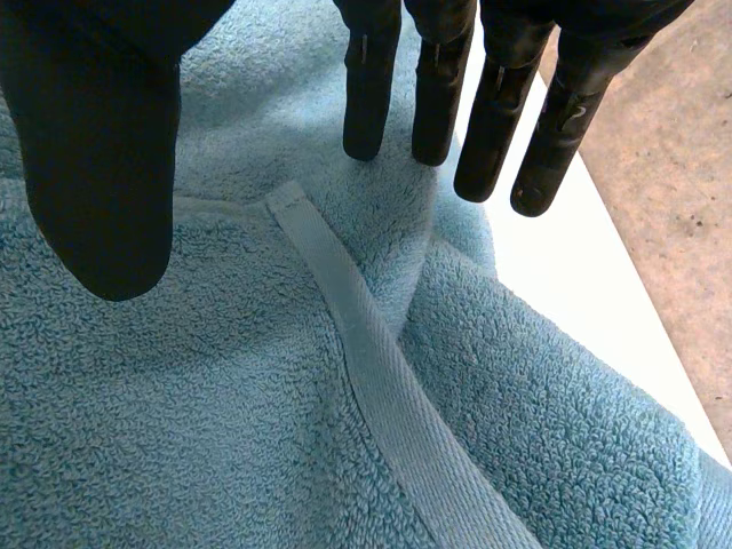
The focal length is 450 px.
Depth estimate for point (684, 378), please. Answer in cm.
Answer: 50.6
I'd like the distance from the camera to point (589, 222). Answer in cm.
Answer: 49.7
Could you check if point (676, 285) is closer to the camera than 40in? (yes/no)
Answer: Yes.
